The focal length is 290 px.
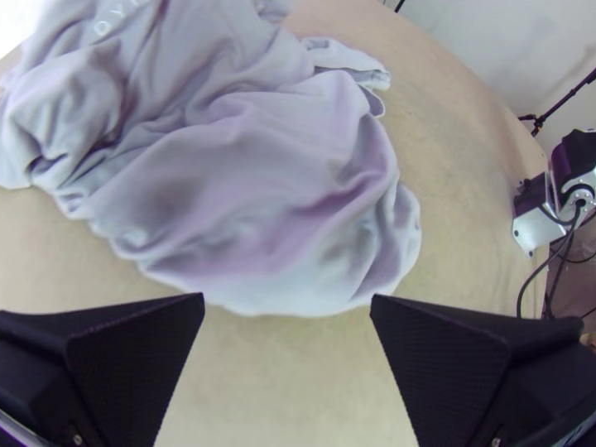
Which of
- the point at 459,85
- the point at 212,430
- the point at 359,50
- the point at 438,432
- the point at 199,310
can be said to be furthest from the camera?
the point at 459,85

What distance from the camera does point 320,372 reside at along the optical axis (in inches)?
6.69

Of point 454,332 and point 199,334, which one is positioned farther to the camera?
point 199,334

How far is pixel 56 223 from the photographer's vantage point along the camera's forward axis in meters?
0.15

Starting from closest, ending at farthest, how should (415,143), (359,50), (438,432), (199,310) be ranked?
1. (438,432)
2. (199,310)
3. (415,143)
4. (359,50)

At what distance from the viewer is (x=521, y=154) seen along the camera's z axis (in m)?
0.36

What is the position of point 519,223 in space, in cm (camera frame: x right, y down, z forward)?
(27.1, -0.1, 27.3)

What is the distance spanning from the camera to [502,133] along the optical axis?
0.36m

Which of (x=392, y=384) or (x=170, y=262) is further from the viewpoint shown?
(x=392, y=384)

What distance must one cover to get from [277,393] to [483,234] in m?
0.25

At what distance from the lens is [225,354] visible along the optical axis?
0.518 feet

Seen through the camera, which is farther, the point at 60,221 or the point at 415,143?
the point at 415,143

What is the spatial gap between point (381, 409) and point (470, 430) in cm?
15.4

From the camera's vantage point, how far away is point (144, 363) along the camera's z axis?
0.06 m

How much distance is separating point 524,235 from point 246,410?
35.0 centimetres

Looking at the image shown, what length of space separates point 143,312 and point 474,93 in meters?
0.52

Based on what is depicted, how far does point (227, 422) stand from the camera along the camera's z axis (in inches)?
5.59

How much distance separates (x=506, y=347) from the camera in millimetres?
40

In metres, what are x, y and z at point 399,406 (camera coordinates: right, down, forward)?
(0.078, 0.138, 0.173)

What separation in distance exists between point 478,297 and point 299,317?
0.18m

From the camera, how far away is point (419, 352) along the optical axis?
0.07 metres

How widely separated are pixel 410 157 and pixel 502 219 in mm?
147

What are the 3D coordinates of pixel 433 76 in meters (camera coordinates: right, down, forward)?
(0.199, -0.215, 0.345)
